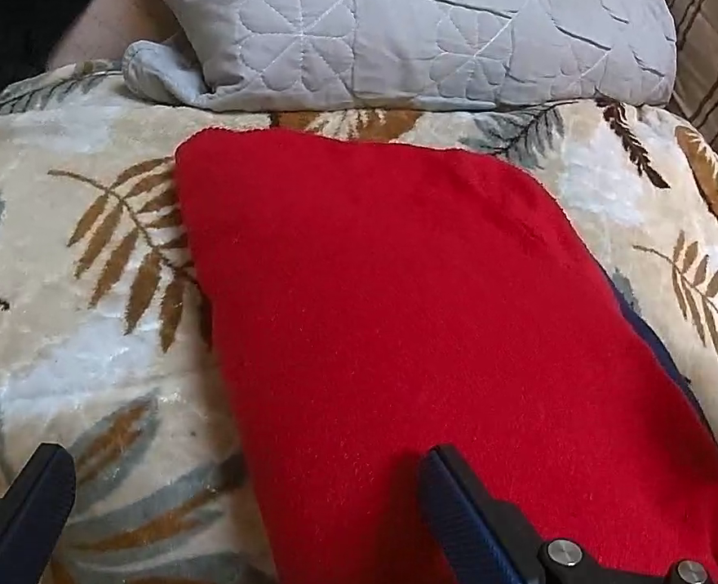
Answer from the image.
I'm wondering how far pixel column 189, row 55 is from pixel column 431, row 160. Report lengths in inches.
A string stretched from pixel column 431, row 160 to pixel column 189, row 55 would measure 8.2 inches.

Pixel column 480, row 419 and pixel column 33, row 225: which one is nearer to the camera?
Checking pixel column 480, row 419 against pixel column 33, row 225, the one with less depth is pixel column 480, row 419.

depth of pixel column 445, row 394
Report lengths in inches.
Along the camera's viewing axis, pixel column 445, row 394 is 5.9 inches out.

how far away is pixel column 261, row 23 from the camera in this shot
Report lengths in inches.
The photo places pixel column 261, row 23 at a depth of 11.1 inches.

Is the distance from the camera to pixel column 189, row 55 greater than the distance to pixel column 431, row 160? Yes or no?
Yes

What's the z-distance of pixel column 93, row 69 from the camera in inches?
From the lens, pixel column 93, row 69 is about 14.4 inches away.

